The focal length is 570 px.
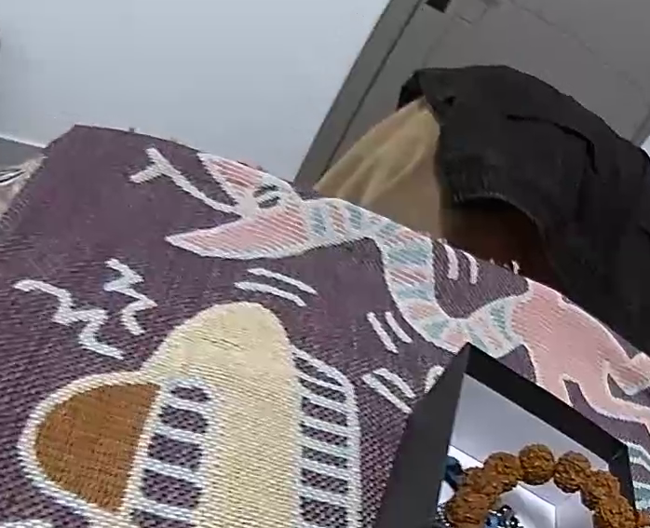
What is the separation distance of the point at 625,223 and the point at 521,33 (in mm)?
1061

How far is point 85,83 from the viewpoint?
1.543 meters

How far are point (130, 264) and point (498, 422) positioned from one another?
211mm

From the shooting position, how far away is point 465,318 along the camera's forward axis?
409 millimetres

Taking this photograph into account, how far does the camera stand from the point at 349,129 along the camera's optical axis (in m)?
1.662

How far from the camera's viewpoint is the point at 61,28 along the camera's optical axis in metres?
1.441

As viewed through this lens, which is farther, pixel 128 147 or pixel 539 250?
pixel 539 250

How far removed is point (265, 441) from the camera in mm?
239

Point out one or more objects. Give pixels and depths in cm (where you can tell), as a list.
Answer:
- brown bead bracelet (610, 512)
- black garment (573, 214): 63.4 cm
- purple patterned cloth (79, 428): 20.4 cm
- open black box (414, 466)

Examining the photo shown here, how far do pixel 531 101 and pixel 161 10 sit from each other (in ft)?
3.882

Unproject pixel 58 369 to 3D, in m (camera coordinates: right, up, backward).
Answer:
(-0.113, -0.038, -0.222)

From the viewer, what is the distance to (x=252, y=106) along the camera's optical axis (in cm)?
162.5

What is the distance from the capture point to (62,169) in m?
0.332

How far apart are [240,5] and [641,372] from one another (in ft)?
4.560

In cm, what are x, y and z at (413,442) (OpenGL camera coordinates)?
(4.0, -7.9, -24.6)

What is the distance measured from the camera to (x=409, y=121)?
24.86 inches

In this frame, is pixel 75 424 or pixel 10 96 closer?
pixel 75 424

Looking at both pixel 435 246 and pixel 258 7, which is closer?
pixel 435 246
